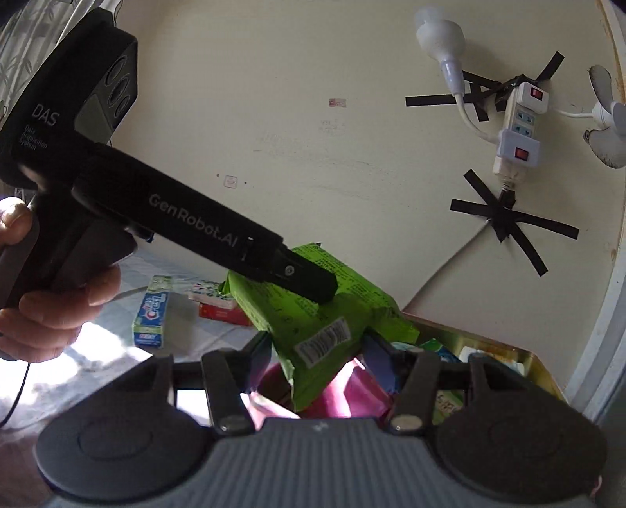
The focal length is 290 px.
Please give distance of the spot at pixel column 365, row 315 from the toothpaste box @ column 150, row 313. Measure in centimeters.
Approx. 32.7 centimeters.
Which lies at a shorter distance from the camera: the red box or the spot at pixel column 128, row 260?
The red box.
